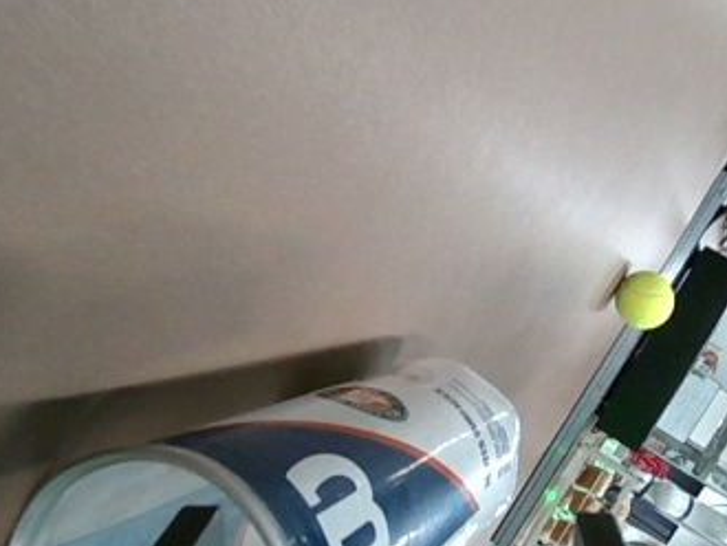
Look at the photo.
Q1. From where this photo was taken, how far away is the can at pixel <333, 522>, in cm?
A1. 19.8 cm

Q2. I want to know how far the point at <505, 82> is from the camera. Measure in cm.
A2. 30.1 cm

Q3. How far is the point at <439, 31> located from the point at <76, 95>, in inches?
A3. 4.8 in

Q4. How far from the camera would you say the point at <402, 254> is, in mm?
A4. 310 mm

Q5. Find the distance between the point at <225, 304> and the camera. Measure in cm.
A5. 22.0 cm

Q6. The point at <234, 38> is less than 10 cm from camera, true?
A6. no

